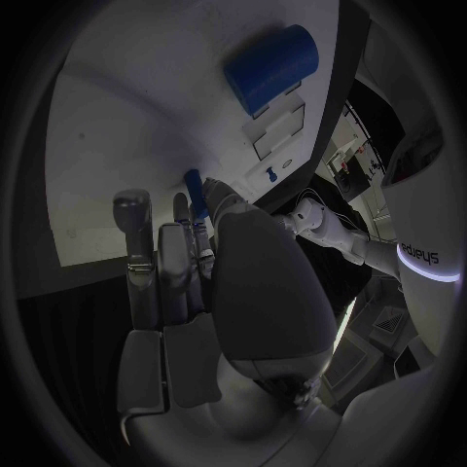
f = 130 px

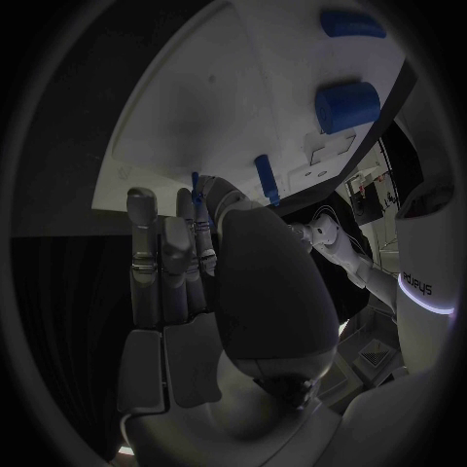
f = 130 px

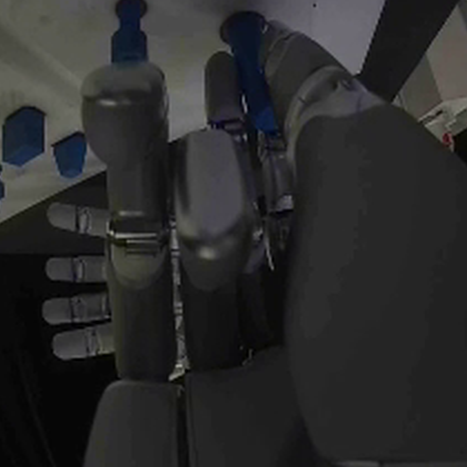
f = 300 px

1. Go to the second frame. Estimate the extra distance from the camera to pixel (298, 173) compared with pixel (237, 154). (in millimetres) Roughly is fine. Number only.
95
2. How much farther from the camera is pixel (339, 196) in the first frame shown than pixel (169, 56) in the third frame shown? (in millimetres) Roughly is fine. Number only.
895
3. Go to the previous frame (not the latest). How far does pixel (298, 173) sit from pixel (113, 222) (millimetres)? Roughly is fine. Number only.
328
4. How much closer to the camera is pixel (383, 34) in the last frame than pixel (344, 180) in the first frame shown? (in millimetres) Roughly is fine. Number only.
909
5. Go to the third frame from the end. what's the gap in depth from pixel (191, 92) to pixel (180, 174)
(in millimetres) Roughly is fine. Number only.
44
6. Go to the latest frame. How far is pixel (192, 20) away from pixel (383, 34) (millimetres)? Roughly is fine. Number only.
133
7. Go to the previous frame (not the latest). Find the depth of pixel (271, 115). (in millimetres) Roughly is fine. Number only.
81
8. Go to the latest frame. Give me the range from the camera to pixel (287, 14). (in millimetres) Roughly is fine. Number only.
121
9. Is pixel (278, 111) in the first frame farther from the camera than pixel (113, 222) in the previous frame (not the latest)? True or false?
false
